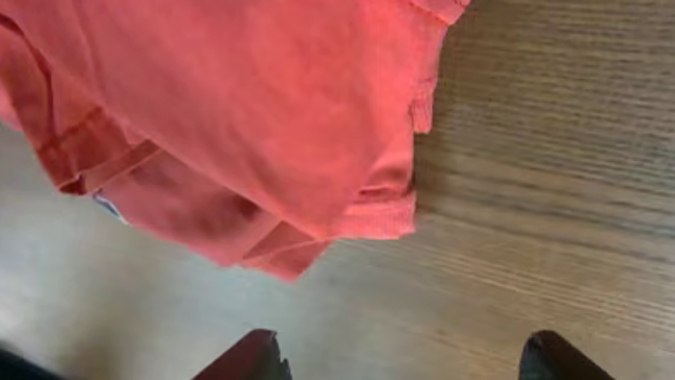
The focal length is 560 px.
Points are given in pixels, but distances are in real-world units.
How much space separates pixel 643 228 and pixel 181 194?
0.166 metres

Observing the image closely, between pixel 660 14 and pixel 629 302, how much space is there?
9.9 centimetres

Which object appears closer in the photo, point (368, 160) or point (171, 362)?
point (368, 160)

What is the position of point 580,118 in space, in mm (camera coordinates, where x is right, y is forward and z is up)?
(73, 161, 22)

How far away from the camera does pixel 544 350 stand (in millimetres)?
88

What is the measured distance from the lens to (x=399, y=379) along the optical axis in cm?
28.0

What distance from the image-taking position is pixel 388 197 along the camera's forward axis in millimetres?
193

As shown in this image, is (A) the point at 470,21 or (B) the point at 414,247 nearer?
(A) the point at 470,21

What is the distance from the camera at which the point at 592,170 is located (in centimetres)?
16.7

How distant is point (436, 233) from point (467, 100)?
0.194 feet

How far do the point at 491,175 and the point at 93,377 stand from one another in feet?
1.562

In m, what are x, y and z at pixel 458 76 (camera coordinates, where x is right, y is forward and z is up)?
(0.039, 0.177, 0.036)

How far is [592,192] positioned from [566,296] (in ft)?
0.155

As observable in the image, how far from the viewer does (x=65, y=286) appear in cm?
44.5

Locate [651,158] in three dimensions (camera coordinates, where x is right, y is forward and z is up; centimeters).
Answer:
(9.3, 15.5, 1.0)

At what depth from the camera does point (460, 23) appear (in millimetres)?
168

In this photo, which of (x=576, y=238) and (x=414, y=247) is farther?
(x=414, y=247)

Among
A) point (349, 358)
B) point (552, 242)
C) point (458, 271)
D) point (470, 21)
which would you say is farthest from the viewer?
point (349, 358)

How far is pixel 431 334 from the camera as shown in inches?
9.80

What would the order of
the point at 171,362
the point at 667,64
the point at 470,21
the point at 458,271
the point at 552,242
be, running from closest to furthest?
the point at 667,64
the point at 470,21
the point at 552,242
the point at 458,271
the point at 171,362

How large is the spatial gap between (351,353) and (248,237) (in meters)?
0.114

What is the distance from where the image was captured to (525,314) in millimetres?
211

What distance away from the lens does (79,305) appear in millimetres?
451
